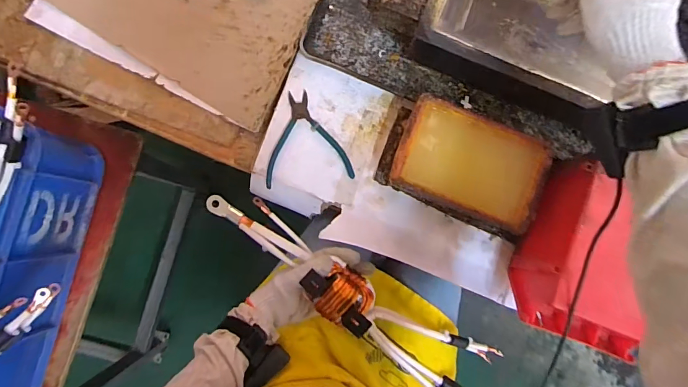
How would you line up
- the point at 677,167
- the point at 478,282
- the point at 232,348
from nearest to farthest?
the point at 677,167
the point at 232,348
the point at 478,282

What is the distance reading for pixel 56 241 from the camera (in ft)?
1.986

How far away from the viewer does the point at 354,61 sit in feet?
1.973

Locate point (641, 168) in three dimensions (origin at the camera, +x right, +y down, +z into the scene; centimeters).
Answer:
(24.3, -2.1, 32.3)

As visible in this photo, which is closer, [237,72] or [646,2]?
[646,2]

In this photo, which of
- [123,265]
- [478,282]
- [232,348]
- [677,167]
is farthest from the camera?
[123,265]

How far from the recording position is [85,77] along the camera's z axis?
0.605 m

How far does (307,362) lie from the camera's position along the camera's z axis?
21.83 inches

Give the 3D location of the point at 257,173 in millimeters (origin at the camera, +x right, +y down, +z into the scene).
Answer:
(-129, -29, 589)

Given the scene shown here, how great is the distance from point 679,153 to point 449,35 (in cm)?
31.1

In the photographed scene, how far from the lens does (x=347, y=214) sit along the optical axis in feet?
1.897

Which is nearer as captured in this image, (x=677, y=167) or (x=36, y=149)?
(x=677, y=167)

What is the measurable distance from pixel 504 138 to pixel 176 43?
20.23 inches

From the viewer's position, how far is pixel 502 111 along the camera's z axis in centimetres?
60.1

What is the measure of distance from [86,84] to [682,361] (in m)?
0.755

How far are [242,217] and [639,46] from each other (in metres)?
0.456

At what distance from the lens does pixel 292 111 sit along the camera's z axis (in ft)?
1.939

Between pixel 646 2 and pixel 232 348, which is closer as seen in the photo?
pixel 646 2

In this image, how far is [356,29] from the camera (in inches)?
23.91

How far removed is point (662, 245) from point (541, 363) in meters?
1.315

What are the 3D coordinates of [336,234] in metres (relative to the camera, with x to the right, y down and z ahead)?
(-0.011, 0.060, 0.571)

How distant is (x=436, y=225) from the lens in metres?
0.589

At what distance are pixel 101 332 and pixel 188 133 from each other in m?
1.055
